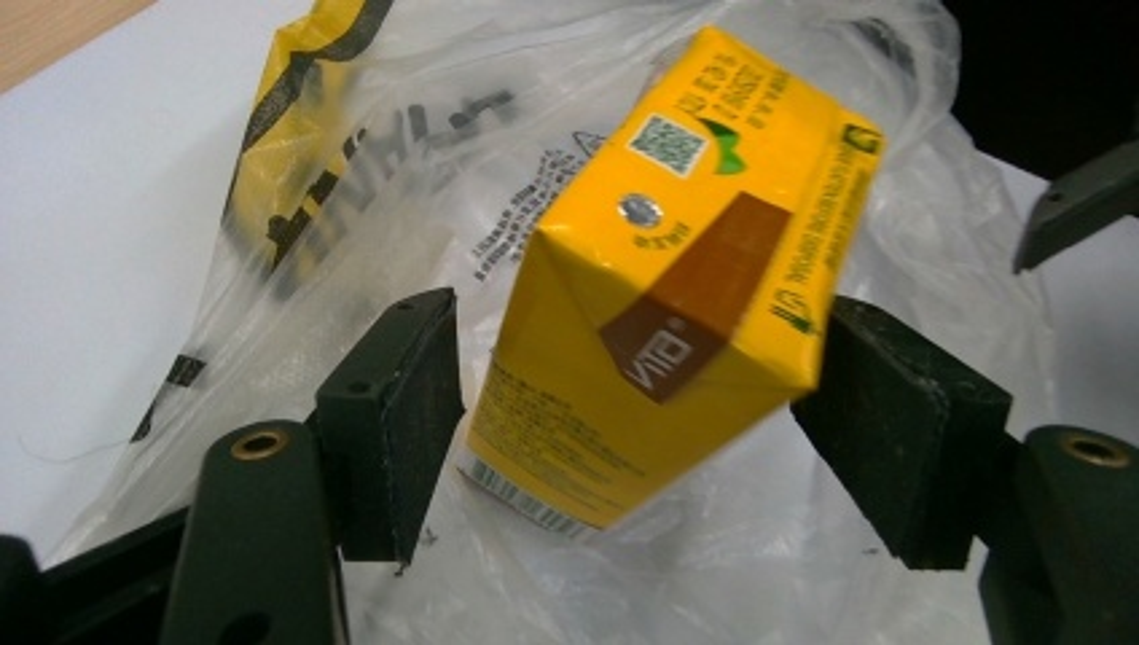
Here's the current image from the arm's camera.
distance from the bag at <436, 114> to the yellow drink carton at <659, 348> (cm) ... 15.2
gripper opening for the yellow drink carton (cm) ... 4.0
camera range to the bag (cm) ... 19.7
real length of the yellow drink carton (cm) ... 11.2
